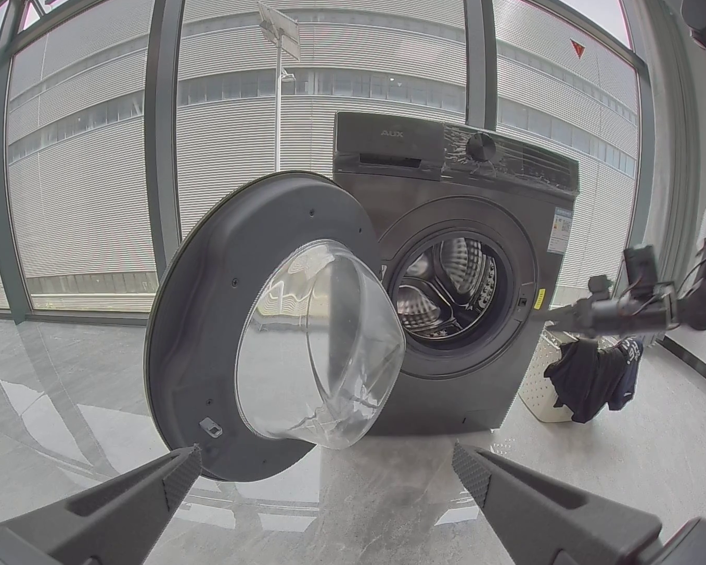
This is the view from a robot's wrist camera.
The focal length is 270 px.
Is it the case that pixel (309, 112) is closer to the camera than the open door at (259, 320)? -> No.
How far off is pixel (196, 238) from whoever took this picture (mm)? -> About 212 mm.
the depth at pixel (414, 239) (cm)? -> About 56.9 cm.
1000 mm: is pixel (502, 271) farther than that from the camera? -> No.
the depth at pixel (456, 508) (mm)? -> About 524 mm.
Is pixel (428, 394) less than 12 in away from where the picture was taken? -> No.
